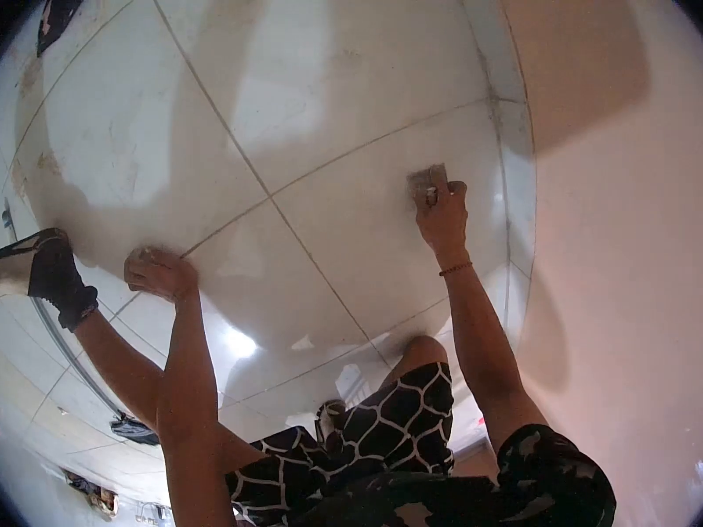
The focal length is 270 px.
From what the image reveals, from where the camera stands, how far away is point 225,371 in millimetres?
590

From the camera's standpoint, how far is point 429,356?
0.586 meters

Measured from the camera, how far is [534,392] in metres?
0.720

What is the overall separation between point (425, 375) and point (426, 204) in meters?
0.369

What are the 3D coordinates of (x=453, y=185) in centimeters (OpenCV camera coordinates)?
(15.9, -12.3, 39.3)

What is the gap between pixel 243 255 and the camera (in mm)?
601

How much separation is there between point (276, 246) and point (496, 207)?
0.485 m

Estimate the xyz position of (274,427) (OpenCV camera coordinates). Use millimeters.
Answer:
(-244, 511, 711)

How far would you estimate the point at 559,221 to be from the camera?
360 millimetres

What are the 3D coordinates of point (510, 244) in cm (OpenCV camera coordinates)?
(37.9, -4.9, 56.7)

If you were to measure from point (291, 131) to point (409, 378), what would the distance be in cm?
52.3

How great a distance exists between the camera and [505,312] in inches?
29.76

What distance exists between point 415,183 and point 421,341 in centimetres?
41.1

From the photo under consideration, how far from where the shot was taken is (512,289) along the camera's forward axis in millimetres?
655

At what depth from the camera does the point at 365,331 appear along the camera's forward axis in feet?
1.955

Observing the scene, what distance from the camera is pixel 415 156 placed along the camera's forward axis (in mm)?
392
